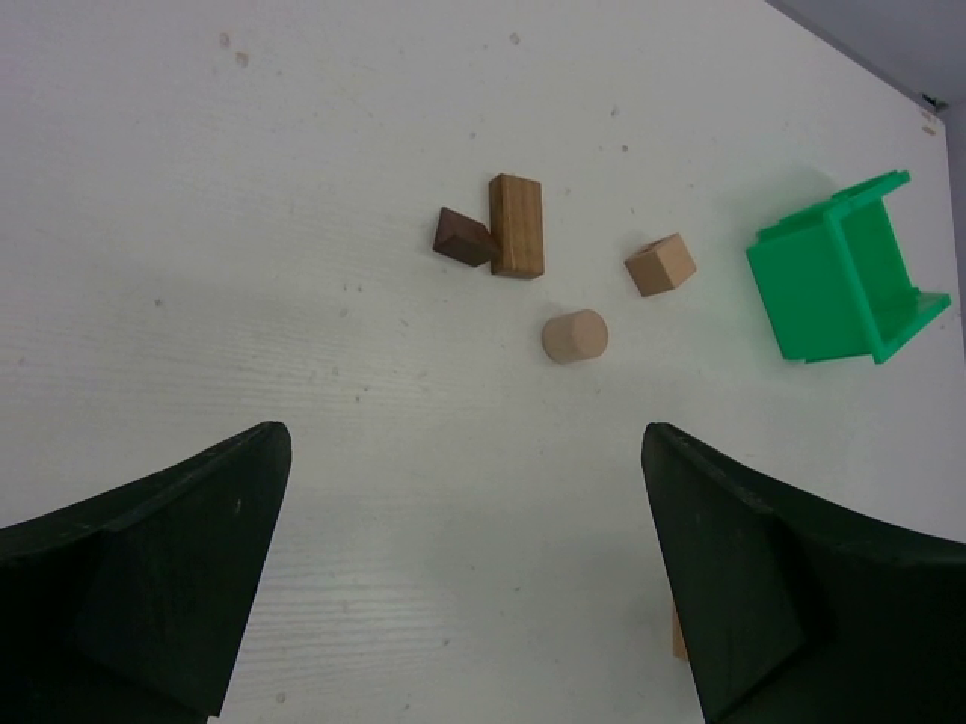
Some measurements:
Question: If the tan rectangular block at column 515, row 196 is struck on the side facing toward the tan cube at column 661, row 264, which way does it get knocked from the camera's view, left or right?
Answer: left

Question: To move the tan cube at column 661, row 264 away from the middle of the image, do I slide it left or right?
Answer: right

